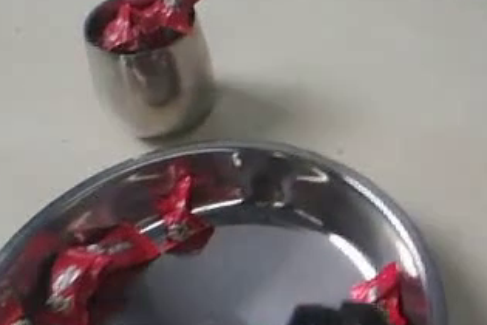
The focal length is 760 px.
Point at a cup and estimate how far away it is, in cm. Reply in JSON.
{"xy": [158, 90], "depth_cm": 45.7}
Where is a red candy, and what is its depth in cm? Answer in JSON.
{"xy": [382, 291], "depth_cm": 39.5}
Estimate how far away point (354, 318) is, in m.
0.110
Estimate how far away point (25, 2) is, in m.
0.608
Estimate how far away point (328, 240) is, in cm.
43.7
